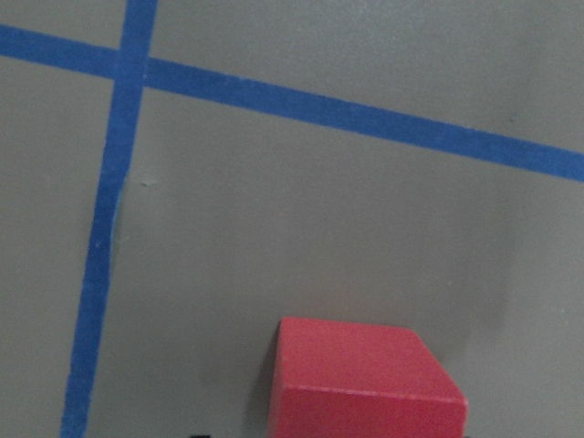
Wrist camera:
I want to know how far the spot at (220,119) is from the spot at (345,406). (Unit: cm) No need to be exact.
About 10 cm

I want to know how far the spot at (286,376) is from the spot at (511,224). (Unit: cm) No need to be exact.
About 10 cm

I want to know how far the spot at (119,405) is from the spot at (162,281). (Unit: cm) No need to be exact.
About 5 cm

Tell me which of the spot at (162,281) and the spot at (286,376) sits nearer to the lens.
The spot at (286,376)

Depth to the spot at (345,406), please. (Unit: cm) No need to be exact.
About 11 cm

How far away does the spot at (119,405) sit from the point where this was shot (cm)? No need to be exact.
About 16 cm

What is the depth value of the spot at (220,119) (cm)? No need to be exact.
About 15 cm

